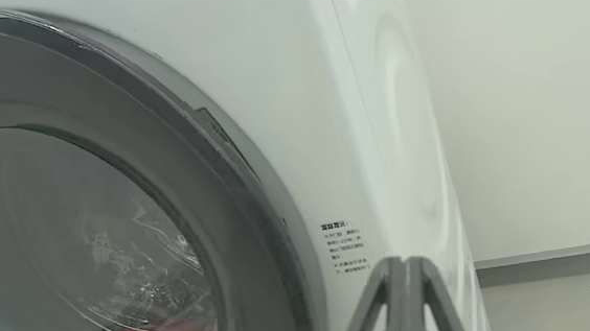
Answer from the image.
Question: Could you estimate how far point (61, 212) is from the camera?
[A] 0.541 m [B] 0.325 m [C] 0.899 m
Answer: [A] 0.541 m

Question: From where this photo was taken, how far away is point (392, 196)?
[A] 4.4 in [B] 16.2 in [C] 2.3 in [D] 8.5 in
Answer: [B] 16.2 in

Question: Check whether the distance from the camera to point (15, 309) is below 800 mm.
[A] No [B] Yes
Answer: [B] Yes

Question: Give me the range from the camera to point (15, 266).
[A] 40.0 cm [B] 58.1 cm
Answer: [B] 58.1 cm

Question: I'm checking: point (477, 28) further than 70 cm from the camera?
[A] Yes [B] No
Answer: [A] Yes

